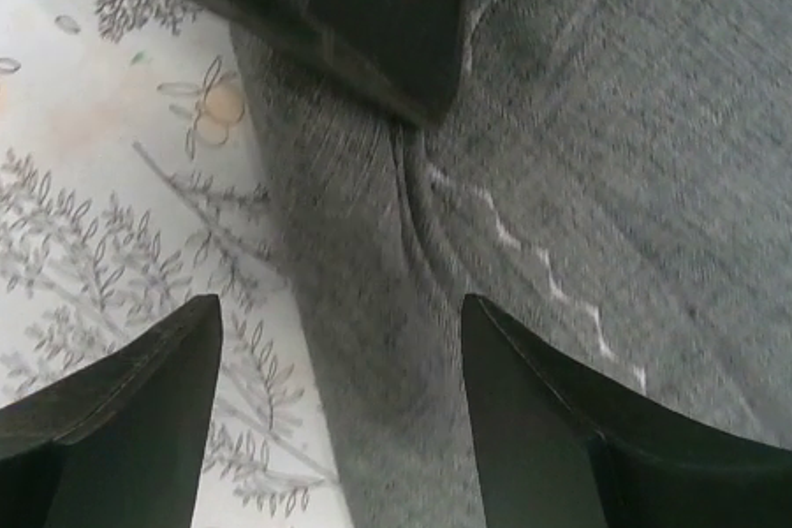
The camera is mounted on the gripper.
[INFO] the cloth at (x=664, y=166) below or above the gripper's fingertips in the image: above
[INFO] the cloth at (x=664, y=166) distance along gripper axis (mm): 40
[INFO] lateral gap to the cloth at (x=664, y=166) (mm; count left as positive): -81
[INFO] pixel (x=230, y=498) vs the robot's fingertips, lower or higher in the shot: lower
